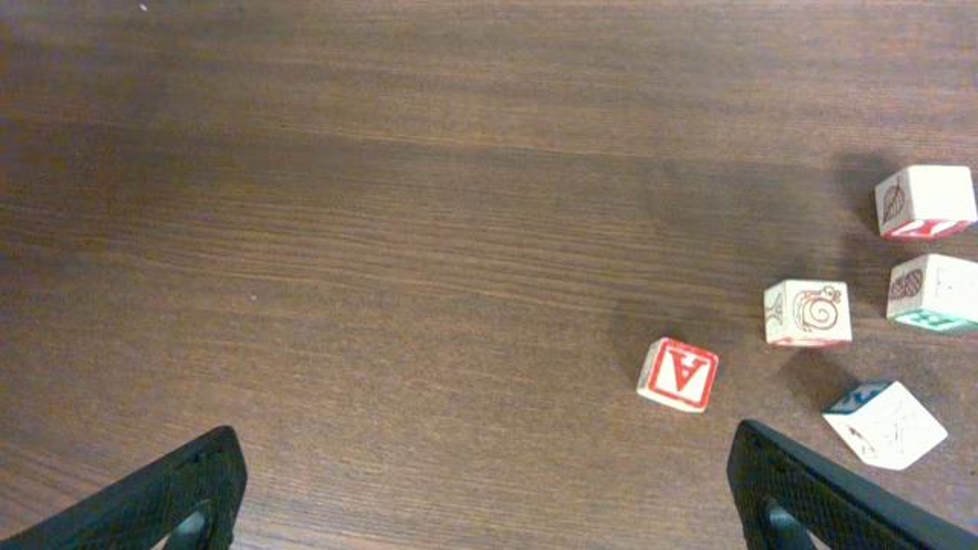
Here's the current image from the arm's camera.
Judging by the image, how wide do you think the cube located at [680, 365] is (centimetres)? 3 centimetres
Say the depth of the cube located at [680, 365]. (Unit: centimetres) 26 centimetres
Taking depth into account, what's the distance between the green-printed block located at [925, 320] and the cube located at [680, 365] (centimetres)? 14 centimetres
